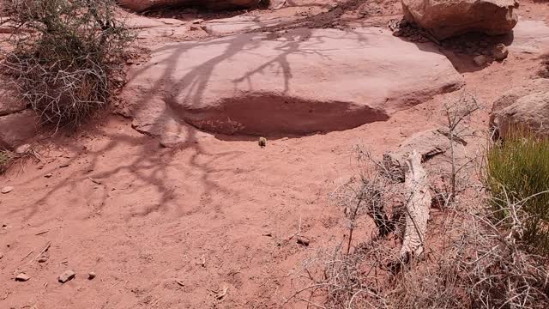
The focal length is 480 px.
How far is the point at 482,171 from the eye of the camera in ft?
9.41

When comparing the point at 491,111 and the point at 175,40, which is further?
the point at 175,40

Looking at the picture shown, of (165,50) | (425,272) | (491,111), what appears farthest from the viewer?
(165,50)

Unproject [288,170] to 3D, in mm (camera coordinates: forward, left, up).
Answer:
(3609, -108, -121)

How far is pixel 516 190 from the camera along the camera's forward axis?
2.24m

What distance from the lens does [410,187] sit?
2.58m

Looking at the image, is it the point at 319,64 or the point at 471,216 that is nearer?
the point at 471,216

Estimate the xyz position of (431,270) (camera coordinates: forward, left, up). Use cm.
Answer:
(221, -73, -54)

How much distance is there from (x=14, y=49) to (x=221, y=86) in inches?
81.3

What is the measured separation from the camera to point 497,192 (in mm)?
2260

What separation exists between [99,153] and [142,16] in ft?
10.8

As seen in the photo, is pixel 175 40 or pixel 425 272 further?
pixel 175 40

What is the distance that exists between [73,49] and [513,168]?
12.3ft

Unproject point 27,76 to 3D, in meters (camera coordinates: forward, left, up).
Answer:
(4.27, 2.21, 0.70)

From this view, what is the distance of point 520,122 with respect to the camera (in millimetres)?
3326

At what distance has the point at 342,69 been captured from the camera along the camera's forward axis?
14.6 feet

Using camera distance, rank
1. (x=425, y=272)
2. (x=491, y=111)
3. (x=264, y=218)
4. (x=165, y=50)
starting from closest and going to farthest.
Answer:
(x=425, y=272) → (x=264, y=218) → (x=491, y=111) → (x=165, y=50)

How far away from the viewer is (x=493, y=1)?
15.4 ft

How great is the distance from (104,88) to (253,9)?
340cm

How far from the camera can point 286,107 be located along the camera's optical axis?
4.20 meters

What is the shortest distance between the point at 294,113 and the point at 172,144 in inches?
42.9

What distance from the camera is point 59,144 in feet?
13.5

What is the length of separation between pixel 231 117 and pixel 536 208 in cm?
267
